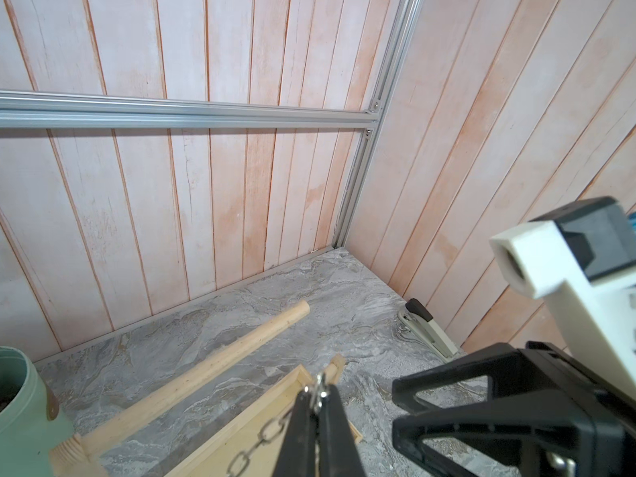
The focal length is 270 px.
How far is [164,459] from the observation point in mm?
376

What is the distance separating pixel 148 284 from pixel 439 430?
541mm

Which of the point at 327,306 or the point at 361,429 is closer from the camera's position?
the point at 361,429

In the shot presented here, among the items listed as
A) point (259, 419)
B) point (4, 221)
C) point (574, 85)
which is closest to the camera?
point (4, 221)

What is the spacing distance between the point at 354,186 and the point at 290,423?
2.430ft

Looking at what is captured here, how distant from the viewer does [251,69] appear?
45.6 cm

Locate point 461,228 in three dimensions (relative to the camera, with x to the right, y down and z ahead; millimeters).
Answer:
(337, -21, 633)

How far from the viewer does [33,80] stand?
0.300m

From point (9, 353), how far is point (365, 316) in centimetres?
59.7

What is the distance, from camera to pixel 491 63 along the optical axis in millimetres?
529

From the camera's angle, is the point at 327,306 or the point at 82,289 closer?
the point at 82,289

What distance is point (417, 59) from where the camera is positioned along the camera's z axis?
619 mm

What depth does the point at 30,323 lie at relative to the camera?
406 millimetres

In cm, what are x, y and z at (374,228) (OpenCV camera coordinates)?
(16.7, -2.6, 79.6)

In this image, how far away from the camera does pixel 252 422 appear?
427 millimetres

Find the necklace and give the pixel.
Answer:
(260, 437)

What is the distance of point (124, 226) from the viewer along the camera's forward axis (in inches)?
17.25

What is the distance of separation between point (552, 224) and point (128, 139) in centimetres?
47.7
